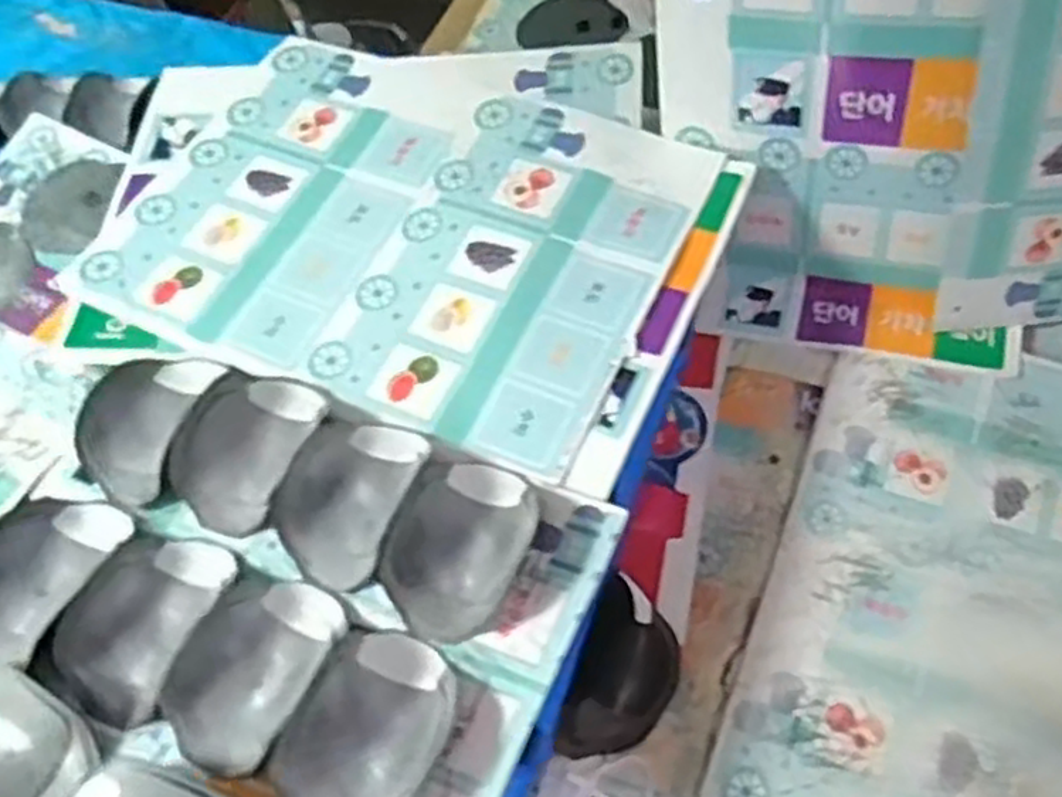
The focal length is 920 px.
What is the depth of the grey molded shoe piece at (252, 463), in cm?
77.1
